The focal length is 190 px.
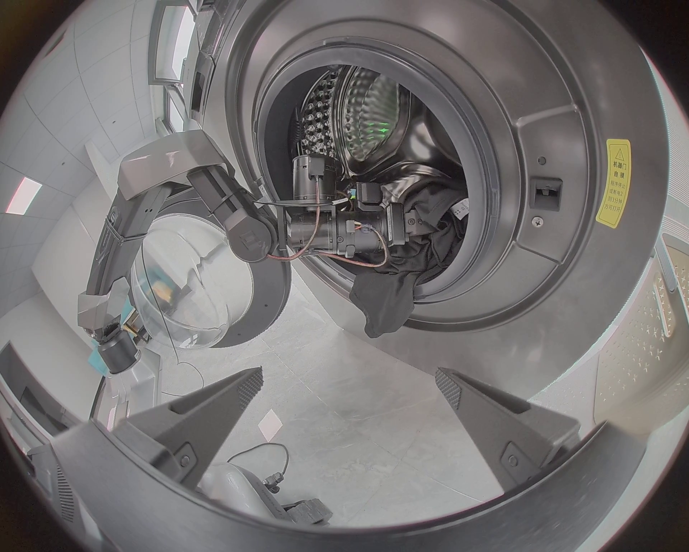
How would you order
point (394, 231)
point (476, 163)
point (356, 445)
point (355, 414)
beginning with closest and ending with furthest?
point (476, 163)
point (394, 231)
point (356, 445)
point (355, 414)

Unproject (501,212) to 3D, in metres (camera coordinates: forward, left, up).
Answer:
(0.107, -0.113, 0.046)

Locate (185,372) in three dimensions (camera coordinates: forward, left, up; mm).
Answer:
(818, 970, -590)

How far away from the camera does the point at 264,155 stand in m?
0.229

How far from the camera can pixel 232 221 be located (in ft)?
0.618

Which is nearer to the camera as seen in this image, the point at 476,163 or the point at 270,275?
the point at 476,163

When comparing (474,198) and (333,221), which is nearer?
(474,198)

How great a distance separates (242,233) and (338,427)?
520mm

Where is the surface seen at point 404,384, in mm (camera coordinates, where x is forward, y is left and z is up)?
(442, -157, -293)

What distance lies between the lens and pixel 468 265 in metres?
0.156

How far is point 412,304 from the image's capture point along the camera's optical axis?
25.0cm

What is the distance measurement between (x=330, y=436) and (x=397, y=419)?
187 mm

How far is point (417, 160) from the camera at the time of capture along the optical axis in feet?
1.189

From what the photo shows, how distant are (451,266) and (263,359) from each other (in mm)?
806

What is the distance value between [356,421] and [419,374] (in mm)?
211

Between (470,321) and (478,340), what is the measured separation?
0.039 metres

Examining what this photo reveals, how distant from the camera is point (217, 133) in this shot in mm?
251

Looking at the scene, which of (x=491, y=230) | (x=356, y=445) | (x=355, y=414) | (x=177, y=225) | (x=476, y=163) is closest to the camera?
(x=476, y=163)

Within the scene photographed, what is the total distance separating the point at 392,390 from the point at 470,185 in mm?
502

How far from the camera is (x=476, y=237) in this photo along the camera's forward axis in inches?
5.24

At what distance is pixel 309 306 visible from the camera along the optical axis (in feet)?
2.847

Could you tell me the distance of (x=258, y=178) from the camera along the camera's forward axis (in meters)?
0.297
